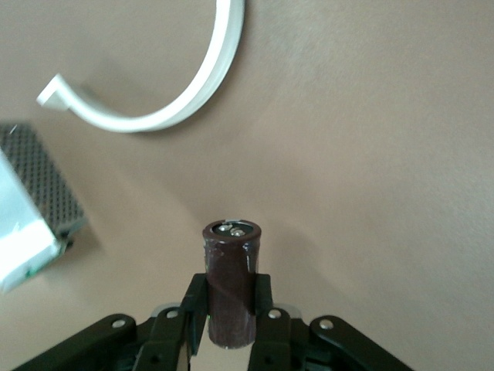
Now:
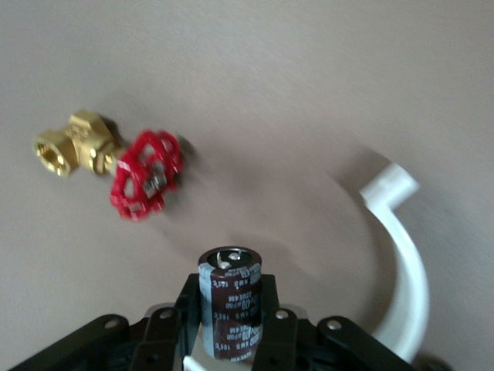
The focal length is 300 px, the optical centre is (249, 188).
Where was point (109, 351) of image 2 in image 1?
on the gripper
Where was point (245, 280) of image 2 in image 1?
moved
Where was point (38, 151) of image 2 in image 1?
out of view
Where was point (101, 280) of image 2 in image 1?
[13, 34]
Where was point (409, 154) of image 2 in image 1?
out of view
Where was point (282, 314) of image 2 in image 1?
on the gripper
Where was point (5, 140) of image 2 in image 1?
out of view
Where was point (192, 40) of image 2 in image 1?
out of view
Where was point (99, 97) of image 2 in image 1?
out of view
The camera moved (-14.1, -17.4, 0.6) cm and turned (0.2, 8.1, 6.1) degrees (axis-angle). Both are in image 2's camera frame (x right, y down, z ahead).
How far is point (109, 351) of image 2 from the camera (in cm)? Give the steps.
Same point in image 1: it moves with the camera, so can't triangulate
Estimated depth ≈ 10.3 cm
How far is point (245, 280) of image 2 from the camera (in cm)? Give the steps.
Same point in image 1: it moved, so can't triangulate
Estimated depth ≈ 13.1 cm
